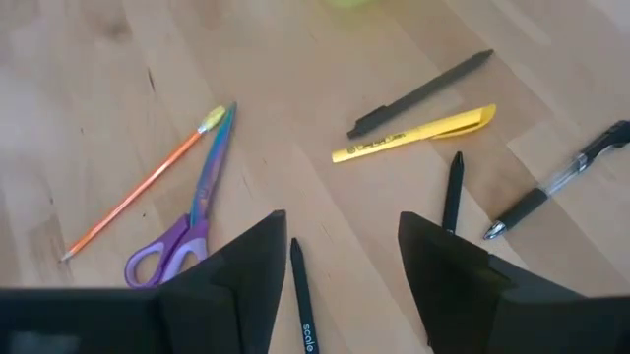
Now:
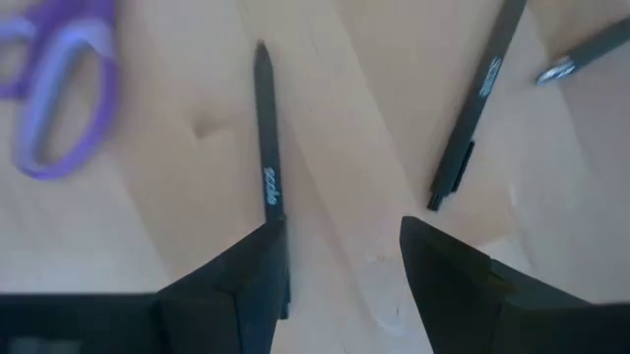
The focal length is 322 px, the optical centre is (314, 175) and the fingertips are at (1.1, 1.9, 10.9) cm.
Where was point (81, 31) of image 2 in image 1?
[187, 245]
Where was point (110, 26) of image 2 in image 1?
[204, 238]
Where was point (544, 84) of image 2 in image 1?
[490, 238]
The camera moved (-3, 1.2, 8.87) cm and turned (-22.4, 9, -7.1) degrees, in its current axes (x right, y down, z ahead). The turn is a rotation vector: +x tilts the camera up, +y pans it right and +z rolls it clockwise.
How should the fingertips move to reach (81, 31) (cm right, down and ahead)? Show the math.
In image 1: (187, 245)
Lens distortion: small
With the camera's turn undone = (187, 245) rotated by (22.4, -9, 7.1) degrees = (123, 97)
Parallax in y = 97 − 31 = 66 px
Pixels from centre = 97 − 175 = -78 px
Depth = (focal length × move down − pixels from centre × move ahead) / parallax = (322 × 1.2 − (-78) × 8.87) / 66 = (386.4 − (-691.86)) / 66 = 1078.26 / 66 = 16.3 cm
Right of the camera = (x − centre x) × depth / focal length = (81 − 314) × 16.3 / 322 = -11.8 cm
Down from the camera = (y − centre y) × depth / focal length = (31 − 175) × 16.3 / 322 = -7.3 cm
From the fingertips = (right, down, depth) − fingertips = (-11.8, -7.3, 16.3) − (1.1, 1.9, 10.9) = (-12.9, -9.2, 5.4) cm
If I closed now, would that point be between the fingertips? no
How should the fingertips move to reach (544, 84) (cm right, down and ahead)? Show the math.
In image 1: (490, 238)
Lens distortion: small
With the camera's turn undone = (490, 238) rotated by (22.4, -9, 7.1) degrees = (427, 127)
Parallax in x = 427 − 544 = -117 px
Pixels from centre = 427 − 314 = 113 px
Depth = (focal length × move right − pixels from centre × move ahead) / parallax = (322 × (-3) − 113 × 8.87) / (-117) = (-966 − 1002.31) / (-117) = -1968.31 / (-117) = 16.8 cm
Right of the camera ≈ 12.2 cm
Down from the camera ≈ -4.9 cm
From the fingertips = (right, down, depth) − fingertips = (12.2, -4.9, 16.8) − (1.1, 1.9, 10.9) = (11.1, -6.8, 5.9) cm
If I closed now, would that point be between the fingertips? no
